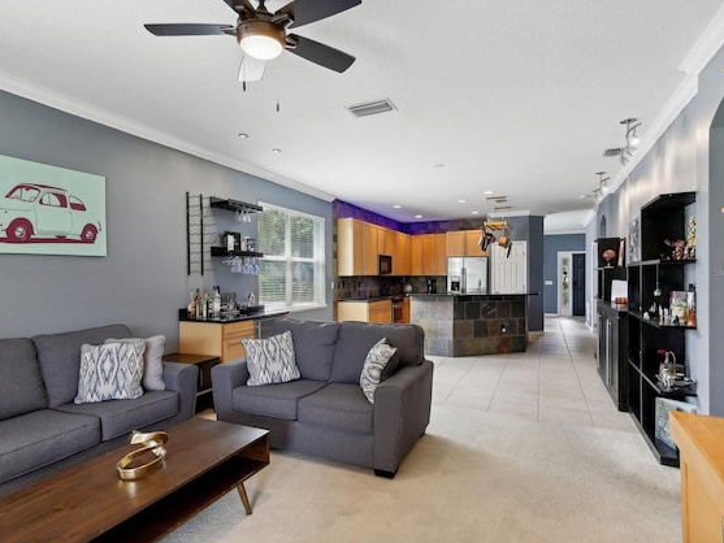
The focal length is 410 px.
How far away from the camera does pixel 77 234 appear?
10.6 feet

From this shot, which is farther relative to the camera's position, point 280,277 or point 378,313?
point 378,313

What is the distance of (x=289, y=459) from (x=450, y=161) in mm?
3771

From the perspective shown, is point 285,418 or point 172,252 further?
point 172,252

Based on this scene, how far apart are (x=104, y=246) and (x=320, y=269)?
3782 mm

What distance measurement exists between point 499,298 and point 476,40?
5.00 m

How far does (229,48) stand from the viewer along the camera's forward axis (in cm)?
248

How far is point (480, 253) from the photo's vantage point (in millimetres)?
9346

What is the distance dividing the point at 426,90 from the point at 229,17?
150 cm

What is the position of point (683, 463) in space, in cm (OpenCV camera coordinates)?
(123, 73, 162)

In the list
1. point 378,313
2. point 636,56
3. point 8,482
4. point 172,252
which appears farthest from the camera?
point 378,313

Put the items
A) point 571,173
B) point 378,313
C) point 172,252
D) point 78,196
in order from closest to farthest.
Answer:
point 78,196
point 172,252
point 571,173
point 378,313

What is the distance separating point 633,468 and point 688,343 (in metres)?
1.09

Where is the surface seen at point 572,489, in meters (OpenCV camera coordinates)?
(1.30, 1.35, 2.59)

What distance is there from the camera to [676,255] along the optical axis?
313 centimetres

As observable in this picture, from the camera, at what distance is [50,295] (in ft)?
10.1

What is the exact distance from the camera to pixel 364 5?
2.12 meters

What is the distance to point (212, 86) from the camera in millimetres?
2975

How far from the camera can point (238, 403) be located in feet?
10.1

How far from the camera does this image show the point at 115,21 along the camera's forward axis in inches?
85.7

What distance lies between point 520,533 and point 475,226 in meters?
8.15

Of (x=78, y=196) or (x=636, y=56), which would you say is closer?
(x=636, y=56)

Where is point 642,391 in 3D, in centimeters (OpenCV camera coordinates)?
(233, 100, 351)
